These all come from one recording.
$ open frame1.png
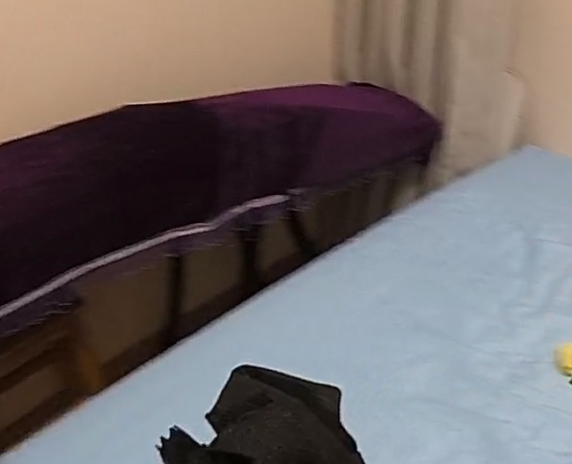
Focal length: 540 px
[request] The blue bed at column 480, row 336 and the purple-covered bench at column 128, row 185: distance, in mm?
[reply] 515 mm
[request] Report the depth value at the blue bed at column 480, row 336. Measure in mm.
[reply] 632 mm
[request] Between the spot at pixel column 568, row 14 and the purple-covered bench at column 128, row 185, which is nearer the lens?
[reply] The purple-covered bench at column 128, row 185
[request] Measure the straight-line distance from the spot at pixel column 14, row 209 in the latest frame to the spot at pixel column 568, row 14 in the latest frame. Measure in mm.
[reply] 1170 mm
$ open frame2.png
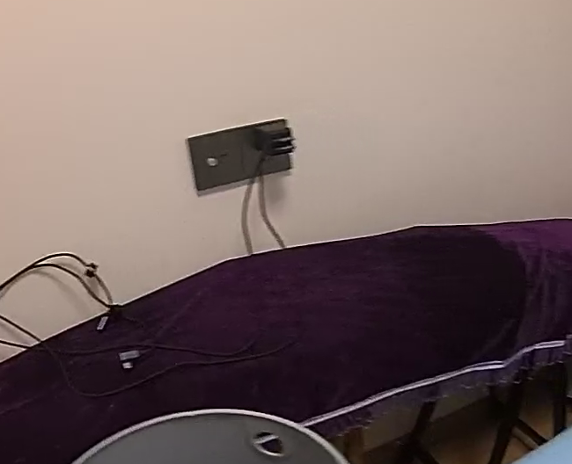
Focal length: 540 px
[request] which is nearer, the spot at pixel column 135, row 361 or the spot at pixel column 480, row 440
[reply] The spot at pixel column 135, row 361
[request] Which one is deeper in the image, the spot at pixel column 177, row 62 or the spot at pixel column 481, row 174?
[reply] The spot at pixel column 481, row 174
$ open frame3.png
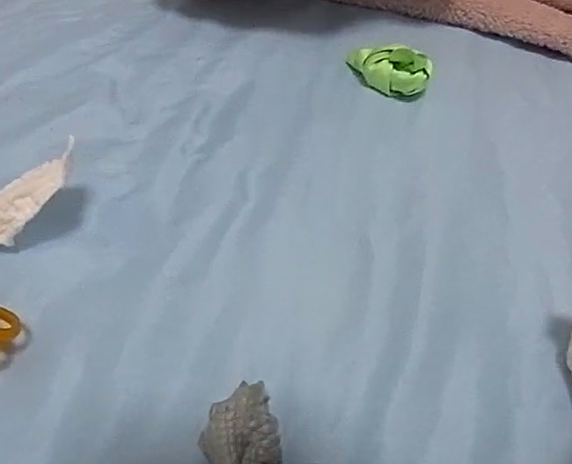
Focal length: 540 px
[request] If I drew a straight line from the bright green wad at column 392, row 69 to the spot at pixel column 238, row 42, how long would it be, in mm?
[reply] 110 mm
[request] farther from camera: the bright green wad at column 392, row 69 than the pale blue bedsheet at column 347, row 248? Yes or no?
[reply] Yes
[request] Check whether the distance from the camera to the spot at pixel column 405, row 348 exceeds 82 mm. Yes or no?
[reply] Yes
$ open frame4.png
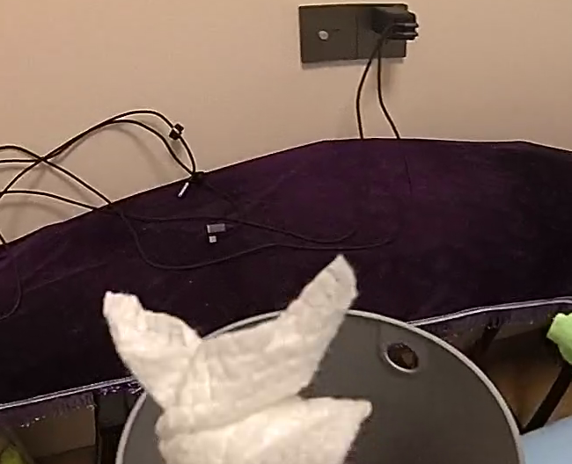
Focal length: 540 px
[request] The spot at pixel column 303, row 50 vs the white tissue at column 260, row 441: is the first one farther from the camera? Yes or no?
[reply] Yes
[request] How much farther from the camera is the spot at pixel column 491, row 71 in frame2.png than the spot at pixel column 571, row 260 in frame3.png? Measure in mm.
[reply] 795 mm
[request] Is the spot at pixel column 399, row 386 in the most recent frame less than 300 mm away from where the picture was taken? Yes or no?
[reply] No
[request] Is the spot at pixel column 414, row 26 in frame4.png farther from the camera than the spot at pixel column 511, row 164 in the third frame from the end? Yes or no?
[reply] No
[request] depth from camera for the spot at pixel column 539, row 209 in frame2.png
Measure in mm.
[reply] 1214 mm
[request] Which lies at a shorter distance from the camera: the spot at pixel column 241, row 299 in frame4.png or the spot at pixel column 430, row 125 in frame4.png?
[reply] The spot at pixel column 241, row 299 in frame4.png
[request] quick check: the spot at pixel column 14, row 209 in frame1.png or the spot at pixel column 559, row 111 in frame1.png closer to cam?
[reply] The spot at pixel column 14, row 209 in frame1.png
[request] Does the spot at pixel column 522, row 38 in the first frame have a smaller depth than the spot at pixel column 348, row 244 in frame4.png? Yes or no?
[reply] No
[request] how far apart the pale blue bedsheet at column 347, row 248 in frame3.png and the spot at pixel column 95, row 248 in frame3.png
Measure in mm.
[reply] 110 mm
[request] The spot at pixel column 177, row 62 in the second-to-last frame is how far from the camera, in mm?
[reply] 342 mm
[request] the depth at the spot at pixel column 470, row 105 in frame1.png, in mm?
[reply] 1163 mm
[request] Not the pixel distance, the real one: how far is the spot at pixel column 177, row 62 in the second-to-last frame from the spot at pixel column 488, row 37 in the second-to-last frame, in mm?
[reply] 270 mm
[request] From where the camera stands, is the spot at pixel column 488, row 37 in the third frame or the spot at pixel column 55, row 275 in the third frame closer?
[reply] The spot at pixel column 55, row 275 in the third frame
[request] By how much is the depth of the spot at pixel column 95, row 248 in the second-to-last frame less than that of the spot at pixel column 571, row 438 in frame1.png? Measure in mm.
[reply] 262 mm
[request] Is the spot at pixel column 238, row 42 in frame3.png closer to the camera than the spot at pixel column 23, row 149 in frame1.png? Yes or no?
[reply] Yes
